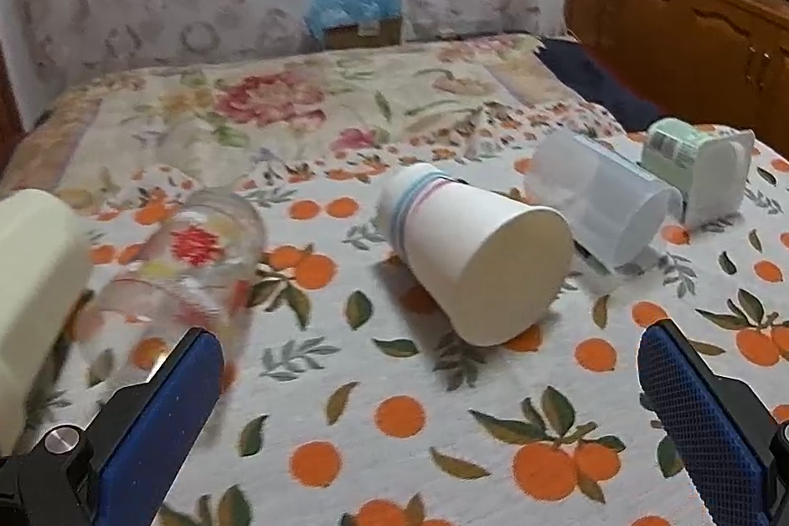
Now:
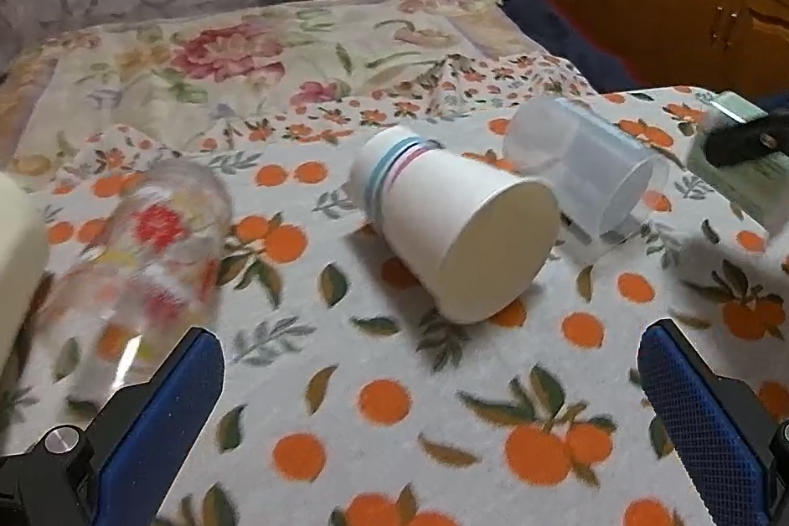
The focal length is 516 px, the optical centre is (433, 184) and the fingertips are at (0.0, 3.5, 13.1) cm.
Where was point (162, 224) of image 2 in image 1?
[198, 245]
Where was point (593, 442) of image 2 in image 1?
[601, 460]
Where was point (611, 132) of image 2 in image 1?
[629, 168]
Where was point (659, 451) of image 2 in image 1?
[667, 470]
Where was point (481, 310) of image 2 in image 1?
[496, 334]
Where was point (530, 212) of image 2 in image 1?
[542, 238]
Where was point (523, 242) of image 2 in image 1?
[535, 268]
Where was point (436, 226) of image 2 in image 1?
[451, 251]
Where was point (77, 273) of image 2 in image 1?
[115, 285]
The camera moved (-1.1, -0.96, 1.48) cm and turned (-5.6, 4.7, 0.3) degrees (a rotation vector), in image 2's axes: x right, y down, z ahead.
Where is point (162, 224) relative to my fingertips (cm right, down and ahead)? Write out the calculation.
Same point in image 1: (198, 245)
Lens distortion: large, but it mostly cancels out here
Corrected for the turn = (198, 245) rotated by (5.6, -4.7, -0.3) degrees = (147, 197)
Shift in y = 197 − 224 = -27 px
Pixels from centre = 197 − 184 = 13 px
Depth = (focal length × move down − pixels from centre × move ahead) / shift = (516 × (-0.96) − 13 × 1.48) / (-27) = (-495.36 − 19.24) / (-27) = -514.6 / (-27) = 19.1 cm
Right of the camera ≈ -11.2 cm
Down from the camera ≈ 1.7 cm
Offset = (right, down, depth) − fingertips = (-11.2, 1.7, 19.1) − (0.0, 3.5, 13.1) = (-11.2, -1.8, 6.0) cm
Would closing now pinch that exact spot? no
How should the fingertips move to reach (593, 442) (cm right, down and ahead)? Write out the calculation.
Same point in image 1: (601, 460)
Lens distortion: too large to triangulate
Estimated depth ≈ 18.1 cm
Right of the camera ≈ 6.4 cm
Down from the camera ≈ 10.4 cm
Offset = (right, down, depth) − fingertips = (6.4, 10.4, 18.1) − (0.0, 3.5, 13.1) = (6.4, 6.9, 5.0) cm
Would closing now pinch that exact spot? no
